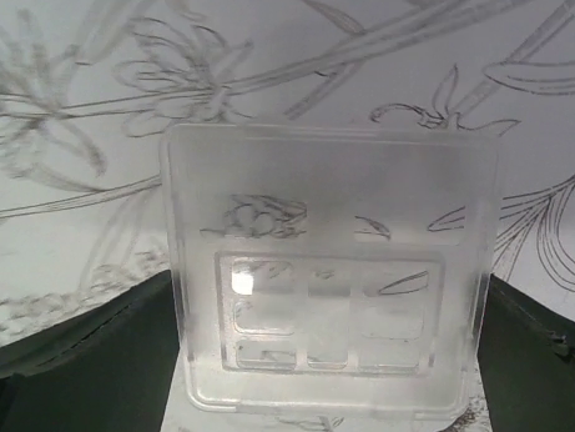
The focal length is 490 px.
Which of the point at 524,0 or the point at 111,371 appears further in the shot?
the point at 524,0

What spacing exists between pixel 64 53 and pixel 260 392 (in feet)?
0.377

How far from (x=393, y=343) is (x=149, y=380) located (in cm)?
6.4

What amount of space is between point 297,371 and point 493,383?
52 millimetres

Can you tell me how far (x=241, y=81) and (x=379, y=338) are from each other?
87 mm

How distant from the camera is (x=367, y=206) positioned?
13.1cm

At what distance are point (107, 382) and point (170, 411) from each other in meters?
0.110

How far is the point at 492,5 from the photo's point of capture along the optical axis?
5.50 inches

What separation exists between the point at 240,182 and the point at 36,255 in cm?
8.9

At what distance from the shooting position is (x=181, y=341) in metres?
0.138

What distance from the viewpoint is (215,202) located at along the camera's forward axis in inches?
5.23

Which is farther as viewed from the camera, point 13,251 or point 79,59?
point 13,251

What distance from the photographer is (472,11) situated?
14.1 cm

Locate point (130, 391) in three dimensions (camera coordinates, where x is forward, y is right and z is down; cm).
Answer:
(11.0, -3.4, 3.8)

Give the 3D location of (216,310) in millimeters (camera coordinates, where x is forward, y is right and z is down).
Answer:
(135, -19, 26)

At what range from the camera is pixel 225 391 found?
136 millimetres

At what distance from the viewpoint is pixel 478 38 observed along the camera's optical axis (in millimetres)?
143

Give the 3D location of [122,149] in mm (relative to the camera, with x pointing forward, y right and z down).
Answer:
(162, -52, -21)

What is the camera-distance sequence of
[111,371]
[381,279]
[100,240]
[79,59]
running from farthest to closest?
[100,240] → [79,59] → [381,279] → [111,371]

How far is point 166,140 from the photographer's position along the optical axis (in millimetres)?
159

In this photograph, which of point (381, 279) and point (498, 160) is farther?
point (498, 160)

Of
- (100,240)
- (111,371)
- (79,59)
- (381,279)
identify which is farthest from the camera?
(100,240)

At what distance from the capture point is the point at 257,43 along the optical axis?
148mm
